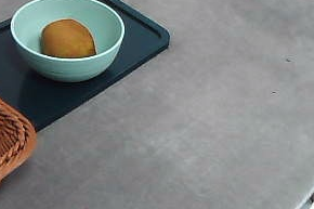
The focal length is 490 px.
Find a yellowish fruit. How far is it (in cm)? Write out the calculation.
Location: (68, 38)
Opposite edges: (40, 38), (92, 38)
Span in the image = 92 - 40 = 52 px
Physical span ≈ 5.7 cm
Depth = focal length · physical span / span in the image = 490 · 5.7 / 52 = 53.7 cm
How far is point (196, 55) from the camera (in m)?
0.638
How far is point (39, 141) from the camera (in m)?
0.498
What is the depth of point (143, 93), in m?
0.572
